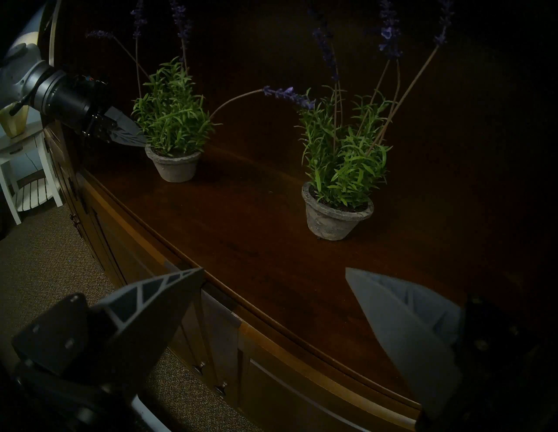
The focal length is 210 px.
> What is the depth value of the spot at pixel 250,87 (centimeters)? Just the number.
41
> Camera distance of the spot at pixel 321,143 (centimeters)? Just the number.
22
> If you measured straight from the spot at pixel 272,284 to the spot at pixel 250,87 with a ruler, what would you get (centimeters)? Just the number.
38
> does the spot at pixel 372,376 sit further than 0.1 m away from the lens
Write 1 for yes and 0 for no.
1
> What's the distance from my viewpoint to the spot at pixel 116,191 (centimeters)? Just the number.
33
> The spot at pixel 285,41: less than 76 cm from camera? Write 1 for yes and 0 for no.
1
